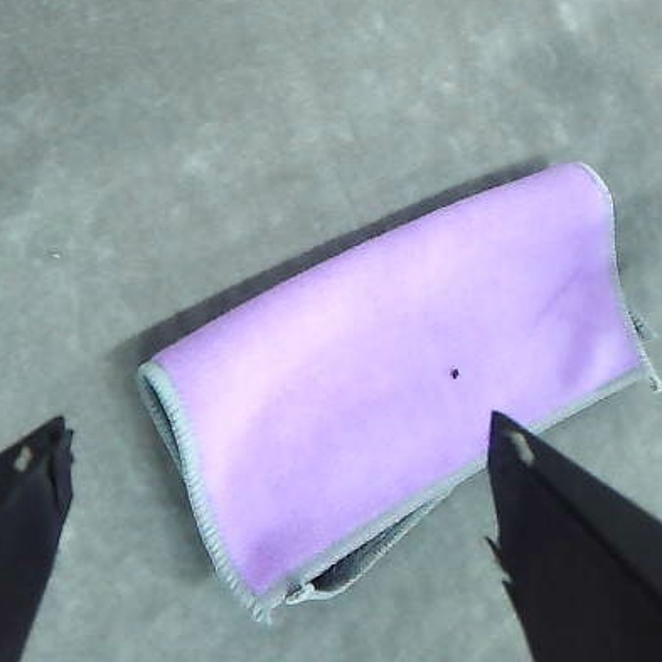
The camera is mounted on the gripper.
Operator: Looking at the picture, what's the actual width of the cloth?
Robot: About 0.113 m.
